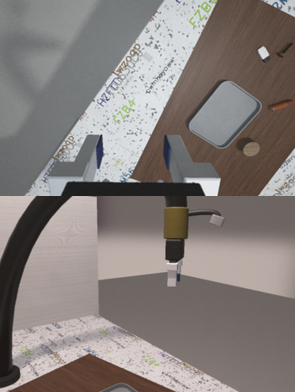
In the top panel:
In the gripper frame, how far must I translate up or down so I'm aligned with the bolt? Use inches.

Up 2.9 in.

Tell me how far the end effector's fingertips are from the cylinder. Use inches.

Around 16.0 in.

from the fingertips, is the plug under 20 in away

Yes.

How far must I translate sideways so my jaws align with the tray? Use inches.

Right 9.0 in.

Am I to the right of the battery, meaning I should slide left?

No.

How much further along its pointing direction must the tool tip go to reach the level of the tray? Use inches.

Around 10.0 in.

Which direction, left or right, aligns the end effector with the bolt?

Right.

